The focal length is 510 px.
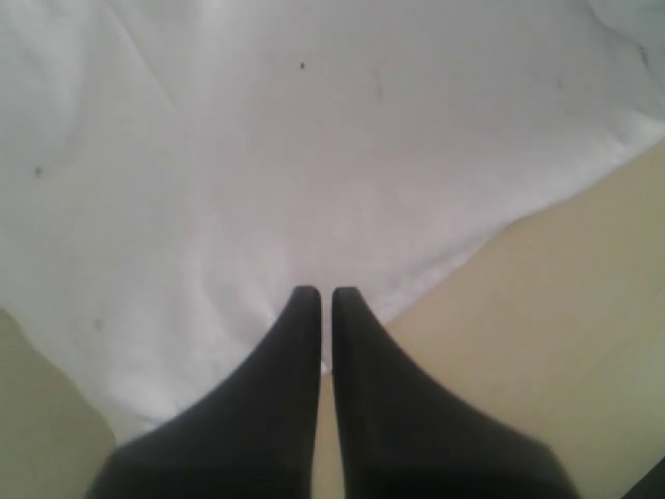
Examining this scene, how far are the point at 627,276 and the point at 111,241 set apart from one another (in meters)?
0.294

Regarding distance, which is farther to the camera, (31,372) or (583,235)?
(583,235)

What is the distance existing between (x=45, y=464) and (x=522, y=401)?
240 millimetres

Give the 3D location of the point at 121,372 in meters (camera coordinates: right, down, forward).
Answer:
(-0.092, 0.064, 0.225)

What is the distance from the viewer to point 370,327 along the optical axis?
10.6cm

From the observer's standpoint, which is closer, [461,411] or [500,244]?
[461,411]

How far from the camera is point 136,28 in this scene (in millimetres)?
233

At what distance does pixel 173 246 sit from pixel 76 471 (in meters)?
0.103

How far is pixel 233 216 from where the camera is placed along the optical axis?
245 millimetres

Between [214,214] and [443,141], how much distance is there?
0.130m

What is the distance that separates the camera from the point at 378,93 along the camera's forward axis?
269 millimetres

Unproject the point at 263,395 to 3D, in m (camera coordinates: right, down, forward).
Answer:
(-0.011, 0.027, 0.081)

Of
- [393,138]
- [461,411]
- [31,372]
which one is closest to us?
[461,411]

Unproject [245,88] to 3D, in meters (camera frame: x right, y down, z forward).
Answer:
(-0.041, -0.067, 0.248)

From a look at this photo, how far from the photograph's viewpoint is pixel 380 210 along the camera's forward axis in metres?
0.269

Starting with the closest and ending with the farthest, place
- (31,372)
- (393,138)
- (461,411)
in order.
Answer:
(461,411), (31,372), (393,138)

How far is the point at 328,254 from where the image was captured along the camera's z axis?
10.24 inches

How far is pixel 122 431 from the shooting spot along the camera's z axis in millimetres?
226

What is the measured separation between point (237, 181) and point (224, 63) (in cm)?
5.6

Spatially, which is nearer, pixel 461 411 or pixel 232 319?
pixel 461 411

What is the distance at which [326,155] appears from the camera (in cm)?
26.0

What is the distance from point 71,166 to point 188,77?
0.066 meters

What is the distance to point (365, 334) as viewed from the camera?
103 mm
